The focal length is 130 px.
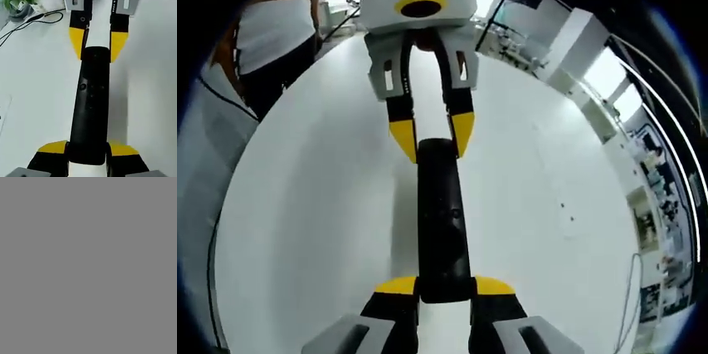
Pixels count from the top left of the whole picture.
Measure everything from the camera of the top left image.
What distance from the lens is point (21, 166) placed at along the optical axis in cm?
17.7

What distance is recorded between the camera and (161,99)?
0.174 metres

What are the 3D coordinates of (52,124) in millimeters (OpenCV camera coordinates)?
(-63, 63, 208)

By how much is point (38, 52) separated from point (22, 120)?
8.09 inches

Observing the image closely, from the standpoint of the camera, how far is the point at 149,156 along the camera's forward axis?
0.458 feet

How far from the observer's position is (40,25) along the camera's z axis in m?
0.449

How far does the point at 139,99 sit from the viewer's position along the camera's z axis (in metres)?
0.186

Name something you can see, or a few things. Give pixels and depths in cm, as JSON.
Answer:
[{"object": "white table", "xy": [10, 99], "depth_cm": 27.2}]

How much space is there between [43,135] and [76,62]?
163mm

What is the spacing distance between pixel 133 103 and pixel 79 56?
0.353 feet

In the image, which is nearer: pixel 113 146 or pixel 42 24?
pixel 113 146

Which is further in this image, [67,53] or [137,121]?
[67,53]

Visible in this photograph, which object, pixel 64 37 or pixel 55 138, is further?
pixel 64 37

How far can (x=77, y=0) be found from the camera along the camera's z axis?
0.124m

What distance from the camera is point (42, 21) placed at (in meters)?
0.464

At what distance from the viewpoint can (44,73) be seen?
28.0 cm

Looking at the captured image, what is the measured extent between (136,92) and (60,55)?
7.79 inches

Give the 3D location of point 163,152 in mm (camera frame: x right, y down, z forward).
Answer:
(102, 91, 134)
